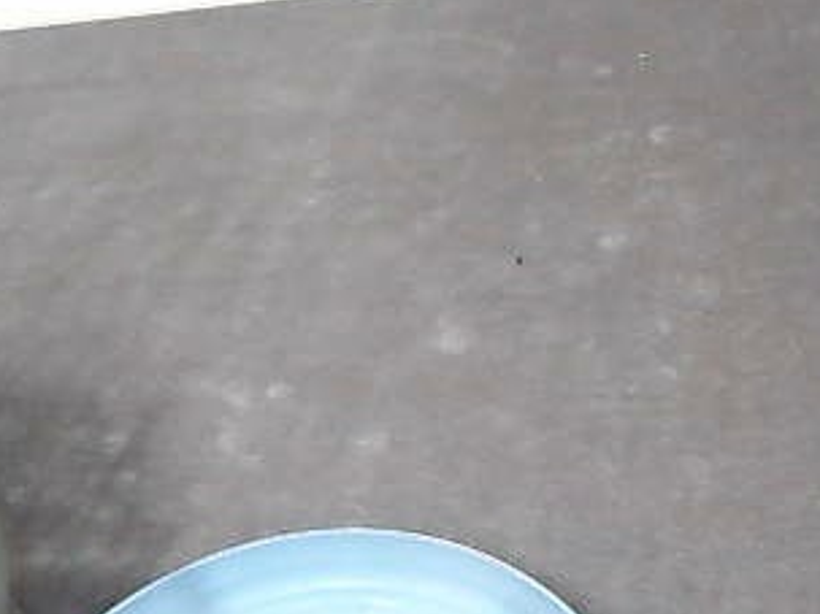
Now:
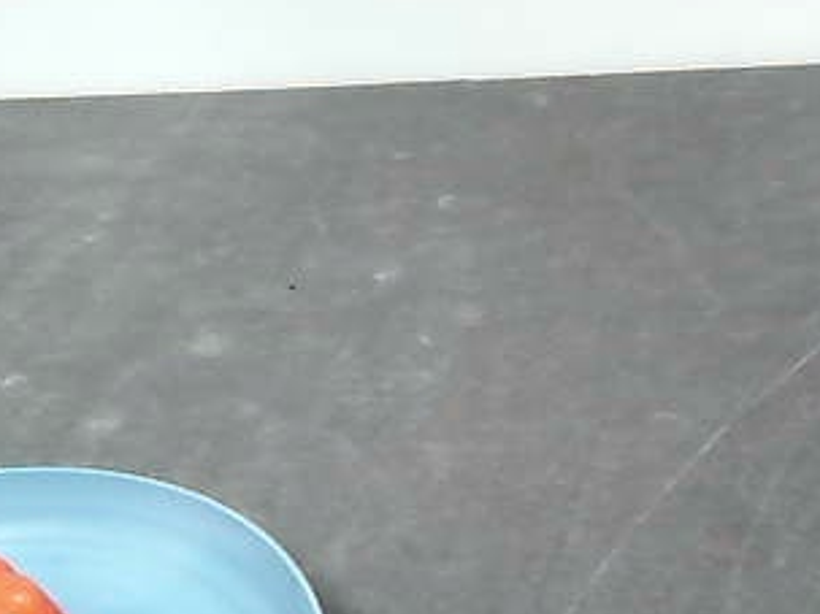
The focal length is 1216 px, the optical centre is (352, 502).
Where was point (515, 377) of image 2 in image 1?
[761, 373]
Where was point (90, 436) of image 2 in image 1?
[363, 456]
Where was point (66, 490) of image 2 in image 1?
[371, 547]
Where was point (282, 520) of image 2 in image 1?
[560, 553]
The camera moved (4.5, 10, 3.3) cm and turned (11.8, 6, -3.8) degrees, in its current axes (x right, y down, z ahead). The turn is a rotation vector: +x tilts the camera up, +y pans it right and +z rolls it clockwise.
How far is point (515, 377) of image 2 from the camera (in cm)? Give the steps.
Match in image 1: (761, 373)
Lens distortion: small
Corrected for the turn = (761, 373) rotated by (-11.8, -6, 3.8) degrees = (623, 647)
Shift in y = 647 - 377 = 270 px
Pixels from centre = 647 - 502 = 145 px
Depth = (focal length * move down - pixels from centre * move ahead) / shift = (1216 * 10 - 145 * 3.3) / 270 = (12160 - 478.5) / 270 = 11681.5 / 270 = 43.3 cm
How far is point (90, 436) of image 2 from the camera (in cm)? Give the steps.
Match in image 1: (363, 456)
Lens distortion: small
Corrected for the turn = (363, 456) rotated by (-11.8, -6, 3.8) degrees = (229, 705)
Shift in y = 705 - 436 = 269 px
Pixels from centre = 705 - 502 = 203 px
Depth = (focal length * move down - pixels from centre * move ahead) / shift = (1216 * 10 - 203 * 3.3) / 269 = (12160 - 669.9) / 269 = 11490.1 / 269 = 42.7 cm
